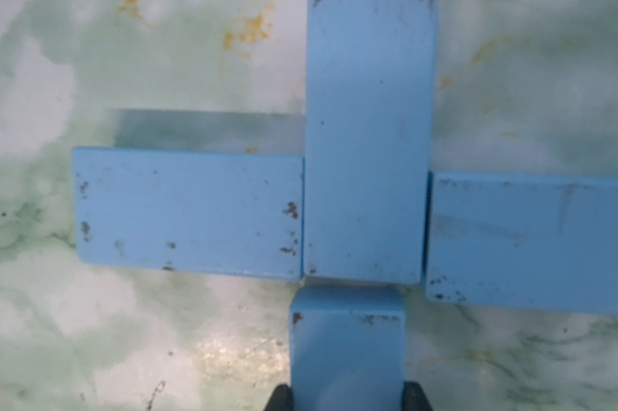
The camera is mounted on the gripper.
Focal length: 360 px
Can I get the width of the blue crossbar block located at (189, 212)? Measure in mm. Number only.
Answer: 29
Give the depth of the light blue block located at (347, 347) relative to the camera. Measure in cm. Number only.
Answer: 8.6
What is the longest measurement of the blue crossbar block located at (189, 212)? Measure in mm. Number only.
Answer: 59
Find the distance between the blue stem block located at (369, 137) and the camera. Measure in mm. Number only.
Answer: 83
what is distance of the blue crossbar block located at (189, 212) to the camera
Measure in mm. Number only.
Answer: 91
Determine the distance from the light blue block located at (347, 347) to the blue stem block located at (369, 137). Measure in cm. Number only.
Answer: 4.7
